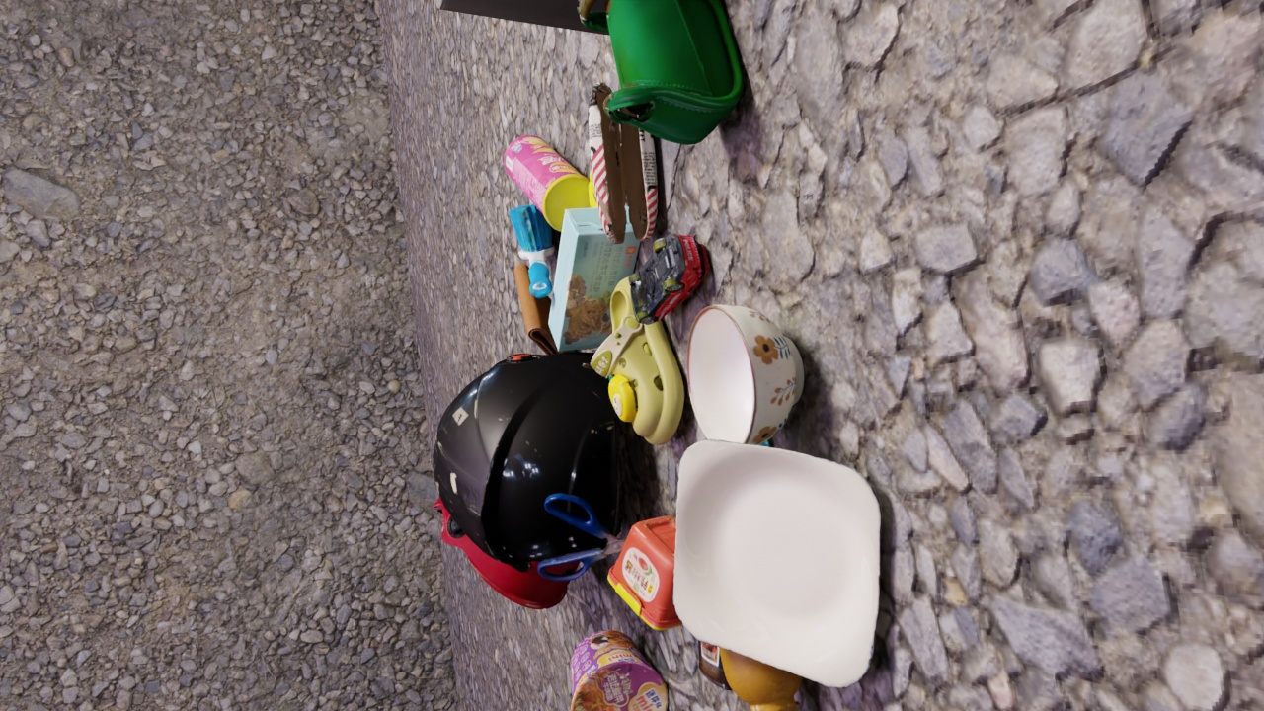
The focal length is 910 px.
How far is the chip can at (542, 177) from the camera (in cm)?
115.4
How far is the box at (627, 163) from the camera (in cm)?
91.9
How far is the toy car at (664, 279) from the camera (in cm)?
85.7
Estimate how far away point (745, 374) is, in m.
0.666
